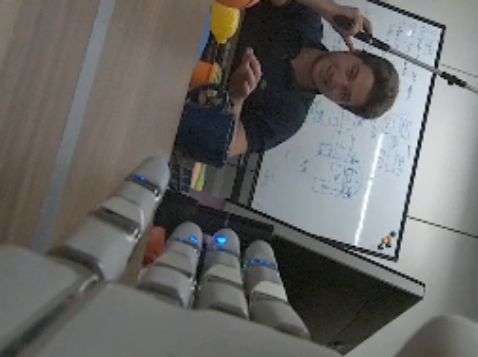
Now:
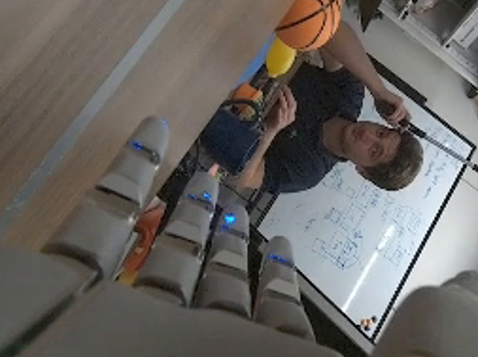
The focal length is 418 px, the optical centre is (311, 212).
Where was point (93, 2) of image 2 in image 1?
[2, 101]
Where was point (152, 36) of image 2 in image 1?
[86, 90]
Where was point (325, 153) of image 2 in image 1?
[300, 90]
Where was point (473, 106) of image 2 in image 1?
out of view
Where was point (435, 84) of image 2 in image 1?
out of view
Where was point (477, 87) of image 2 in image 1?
out of view
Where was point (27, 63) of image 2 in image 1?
out of view
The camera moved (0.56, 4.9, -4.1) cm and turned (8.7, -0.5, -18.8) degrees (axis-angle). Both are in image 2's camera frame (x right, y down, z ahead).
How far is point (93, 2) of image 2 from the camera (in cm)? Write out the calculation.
In image 1: (2, 101)
Lens distortion: small, but non-square pixels can throw off triangulation
Depth by eye ≈ 22.5 cm
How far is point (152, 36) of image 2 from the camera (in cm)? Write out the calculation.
In image 1: (86, 90)
Lens distortion: small, but non-square pixels can throw off triangulation
Depth by eye ≈ 30.0 cm
